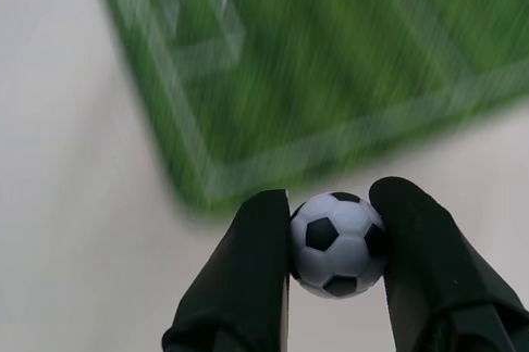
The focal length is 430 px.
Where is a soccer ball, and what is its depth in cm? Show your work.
Pixel: (336, 242)
Edge pixels: (334, 193), (341, 298)
Size in the image = √((341 − 334)² + (298 − 193)²) = 105 px
Actual size ≈ 2.1 cm
Depth = focal length × actual size / size in the image = 430 × 2.1 / 105 = 8.6 cm
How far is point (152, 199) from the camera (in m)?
0.143
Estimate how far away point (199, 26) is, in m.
0.166
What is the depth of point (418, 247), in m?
0.071
